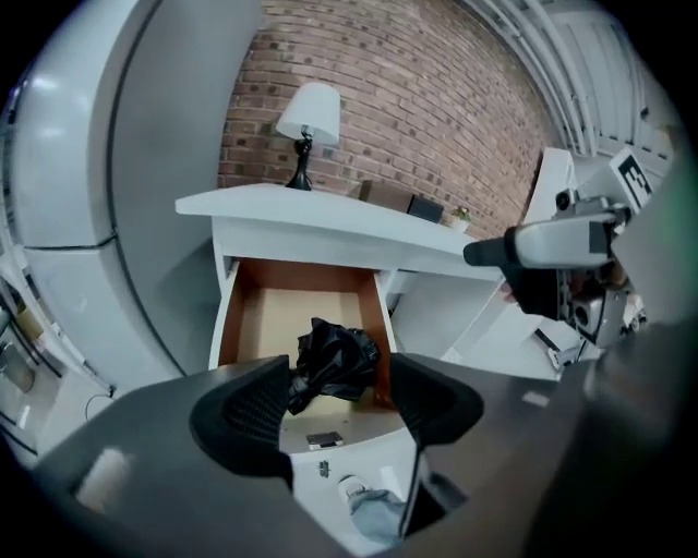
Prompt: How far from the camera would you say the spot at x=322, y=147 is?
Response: Roughly 23.0 inches from the viewpoint.

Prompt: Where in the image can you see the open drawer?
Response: x=231, y=322

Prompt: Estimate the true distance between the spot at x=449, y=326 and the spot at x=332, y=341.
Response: 27.4 inches or so.

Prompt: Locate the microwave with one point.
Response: This photo doesn't show any microwave.

